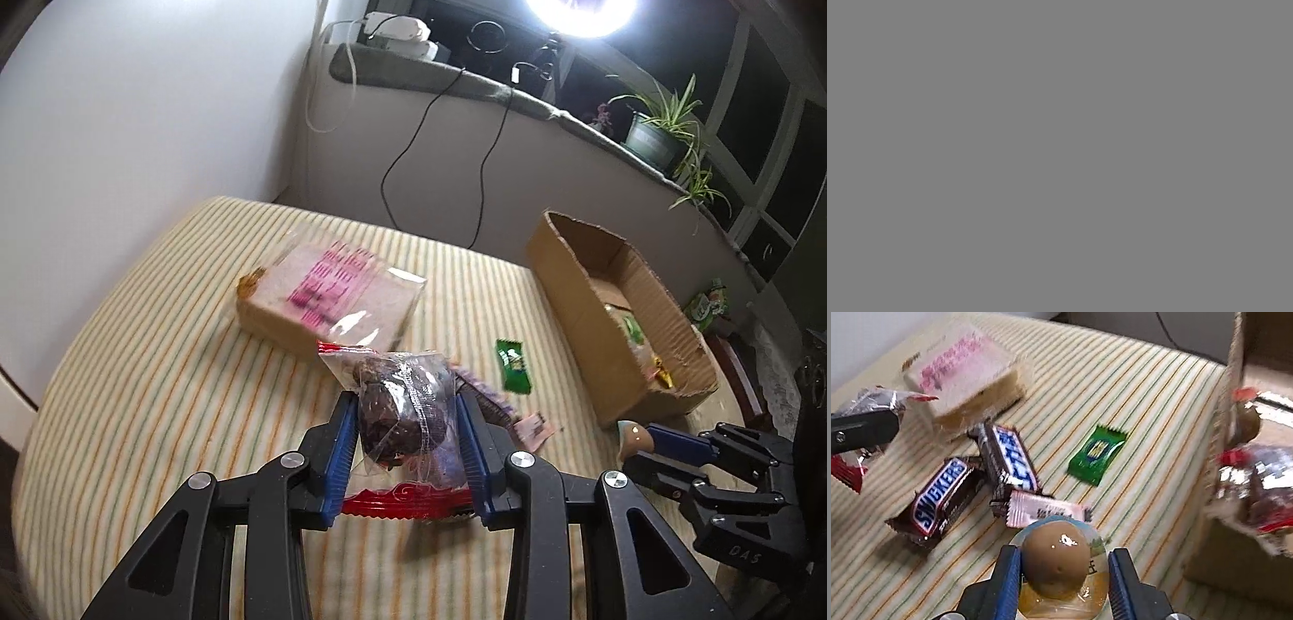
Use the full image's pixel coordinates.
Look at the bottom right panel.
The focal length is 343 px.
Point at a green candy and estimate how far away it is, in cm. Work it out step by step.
Position in the image: (1096, 452)
Edge pixels: (1083, 444), (1111, 463)
Size in the image = √((1111 − 1083)² + (463 − 444)²) = 34 px
Real size ≈ 2.3 cm
Depth = focal length × real size ÷ size in the image = 343 × 2.3 ÷ 34 = 23.2 cm
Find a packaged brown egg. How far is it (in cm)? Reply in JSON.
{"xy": [1056, 560], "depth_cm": 11.4}
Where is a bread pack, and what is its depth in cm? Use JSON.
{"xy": [963, 376], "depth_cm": 26.2}
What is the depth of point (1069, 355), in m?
0.317
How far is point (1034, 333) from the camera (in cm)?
35.7
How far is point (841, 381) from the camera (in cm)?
38.0
